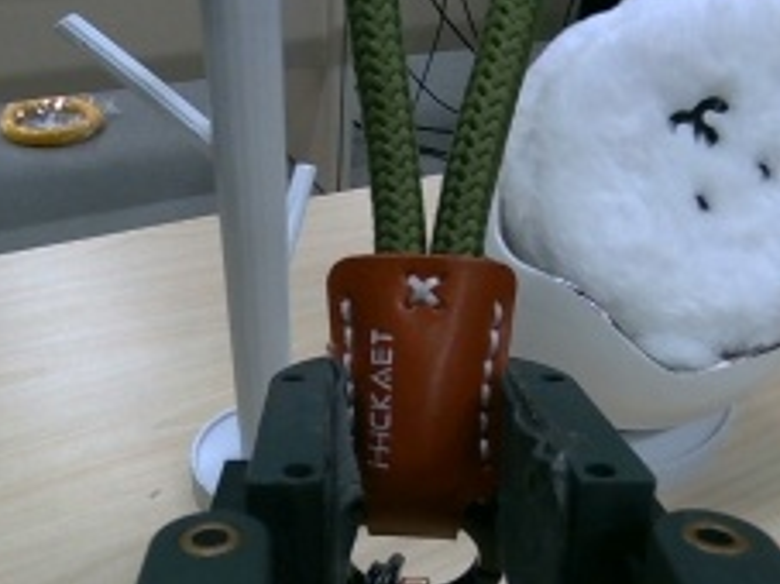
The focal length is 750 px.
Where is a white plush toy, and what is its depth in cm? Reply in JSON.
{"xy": [712, 190], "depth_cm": 25.5}
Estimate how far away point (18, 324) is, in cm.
36.3
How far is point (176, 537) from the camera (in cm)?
7.0
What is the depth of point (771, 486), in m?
0.301
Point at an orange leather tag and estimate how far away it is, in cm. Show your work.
Pixel: (420, 307)
Edge pixels: (420, 255), (420, 534)
Apparent span = 534 - 255 = 279 px
True span ≈ 3.8 cm
Distance = focal length · true span / apparent span = 750 · 3.8 / 279 = 10.2 cm
